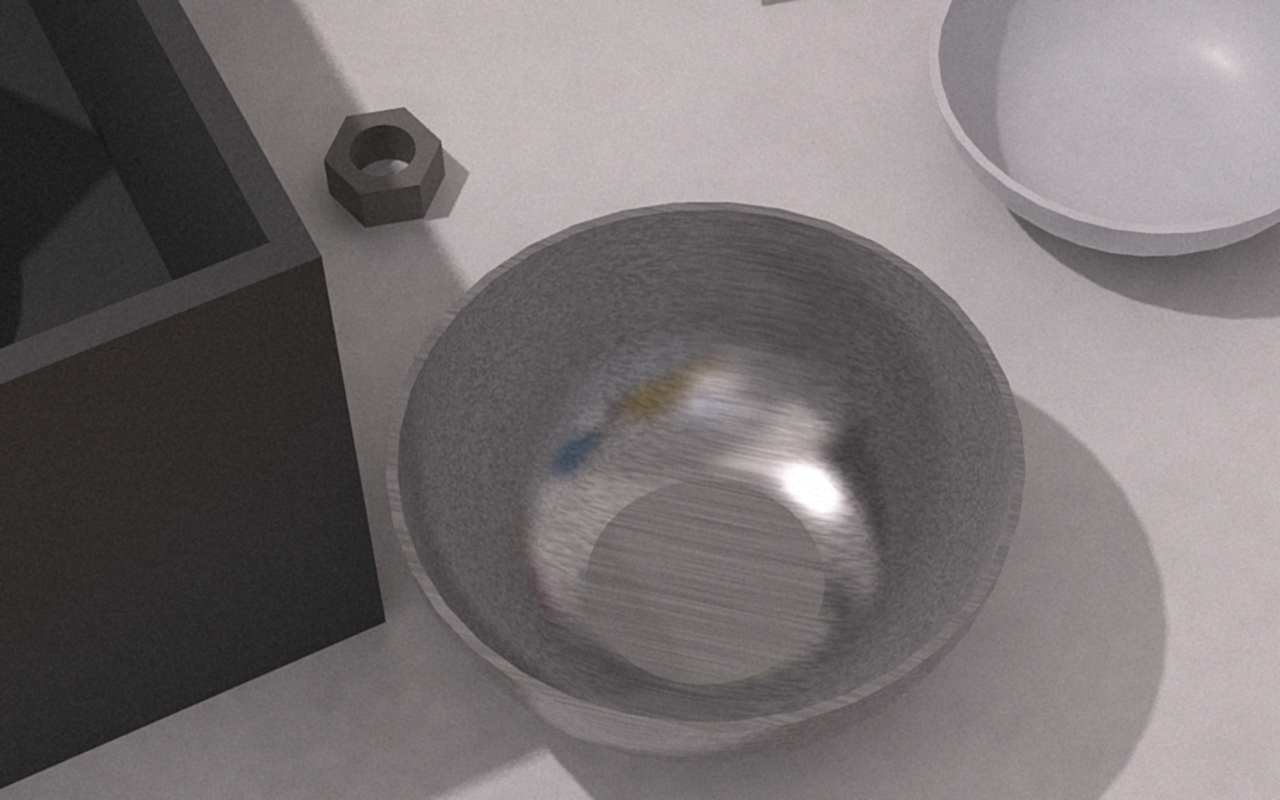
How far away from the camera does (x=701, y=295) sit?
854mm

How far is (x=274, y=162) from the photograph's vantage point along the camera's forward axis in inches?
36.89

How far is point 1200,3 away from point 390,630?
33.3cm

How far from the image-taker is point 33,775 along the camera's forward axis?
81.3 centimetres

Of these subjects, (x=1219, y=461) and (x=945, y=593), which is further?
(x=1219, y=461)

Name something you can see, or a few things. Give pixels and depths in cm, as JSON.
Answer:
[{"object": "nut", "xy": [376, 145], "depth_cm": 93.0}]

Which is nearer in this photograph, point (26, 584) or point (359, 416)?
point (26, 584)

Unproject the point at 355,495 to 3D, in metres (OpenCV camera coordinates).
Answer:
(-0.076, 0.025, 0.783)

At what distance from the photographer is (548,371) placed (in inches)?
33.44

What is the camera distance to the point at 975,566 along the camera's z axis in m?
0.798

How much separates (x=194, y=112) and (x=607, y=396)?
0.582 ft

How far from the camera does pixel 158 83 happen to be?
0.770 meters

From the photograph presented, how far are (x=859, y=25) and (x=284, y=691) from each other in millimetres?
301

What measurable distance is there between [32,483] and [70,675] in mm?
88

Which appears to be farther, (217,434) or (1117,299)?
(1117,299)

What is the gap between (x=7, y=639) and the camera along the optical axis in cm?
75.9

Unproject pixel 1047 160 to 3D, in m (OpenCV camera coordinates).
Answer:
(0.128, -0.075, 0.926)

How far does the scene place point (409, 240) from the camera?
918mm
